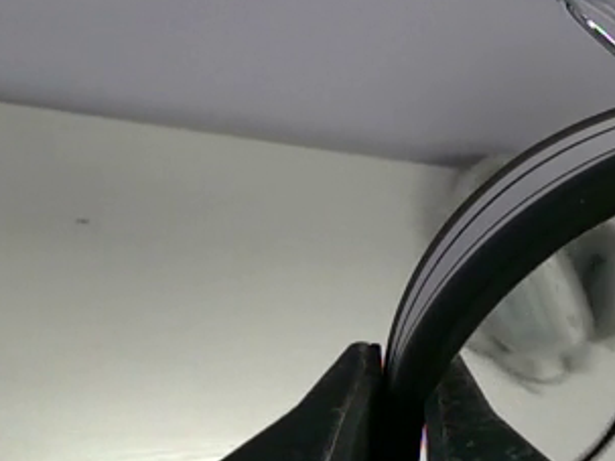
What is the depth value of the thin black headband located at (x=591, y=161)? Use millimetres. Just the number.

104

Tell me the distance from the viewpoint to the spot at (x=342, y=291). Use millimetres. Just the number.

654

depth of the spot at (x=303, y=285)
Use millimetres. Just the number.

641

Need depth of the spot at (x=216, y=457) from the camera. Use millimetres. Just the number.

544

